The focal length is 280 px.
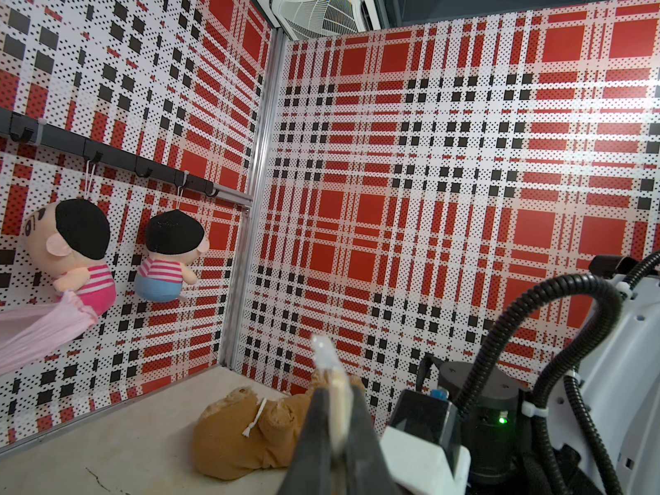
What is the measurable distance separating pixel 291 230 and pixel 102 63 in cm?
50.0

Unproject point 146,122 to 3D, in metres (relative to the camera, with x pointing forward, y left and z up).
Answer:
(0.551, 0.360, 0.230)

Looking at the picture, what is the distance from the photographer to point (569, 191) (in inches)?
22.22

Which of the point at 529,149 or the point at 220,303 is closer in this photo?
the point at 529,149

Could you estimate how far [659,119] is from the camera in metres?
0.515

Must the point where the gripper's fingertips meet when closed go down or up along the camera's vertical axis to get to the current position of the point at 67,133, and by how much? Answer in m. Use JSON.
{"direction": "up", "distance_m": 0.208}

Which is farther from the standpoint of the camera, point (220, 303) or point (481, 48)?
point (220, 303)

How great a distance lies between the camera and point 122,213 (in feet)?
1.802

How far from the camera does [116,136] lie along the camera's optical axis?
0.512 metres

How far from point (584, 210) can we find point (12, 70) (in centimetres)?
97.9

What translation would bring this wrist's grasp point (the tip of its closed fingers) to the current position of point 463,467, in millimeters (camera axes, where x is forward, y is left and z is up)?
(48, -67, -57)

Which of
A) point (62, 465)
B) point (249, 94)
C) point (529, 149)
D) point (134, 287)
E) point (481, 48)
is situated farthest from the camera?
point (249, 94)

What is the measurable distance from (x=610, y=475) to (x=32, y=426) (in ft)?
2.566

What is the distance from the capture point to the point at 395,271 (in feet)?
2.272

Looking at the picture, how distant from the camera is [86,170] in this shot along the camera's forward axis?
1.586ft

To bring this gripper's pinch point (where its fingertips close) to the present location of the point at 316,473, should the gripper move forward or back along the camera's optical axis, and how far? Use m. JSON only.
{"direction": "back", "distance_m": 0.034}

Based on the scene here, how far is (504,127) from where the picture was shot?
2.022 feet

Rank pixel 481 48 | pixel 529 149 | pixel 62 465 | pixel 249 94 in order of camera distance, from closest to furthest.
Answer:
pixel 62 465 < pixel 529 149 < pixel 481 48 < pixel 249 94

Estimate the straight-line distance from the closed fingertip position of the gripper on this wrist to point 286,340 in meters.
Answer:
0.742

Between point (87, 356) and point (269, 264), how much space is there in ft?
1.428

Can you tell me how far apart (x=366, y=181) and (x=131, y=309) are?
609 millimetres

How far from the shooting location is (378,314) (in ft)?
2.311

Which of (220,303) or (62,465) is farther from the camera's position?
(220,303)

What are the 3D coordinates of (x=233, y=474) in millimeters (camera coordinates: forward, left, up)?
(431, 147, -325)

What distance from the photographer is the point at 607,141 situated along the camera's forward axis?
1.787ft

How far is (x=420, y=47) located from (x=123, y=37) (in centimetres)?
63.9

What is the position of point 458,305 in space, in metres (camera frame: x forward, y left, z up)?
(0.633, -0.296, -0.125)
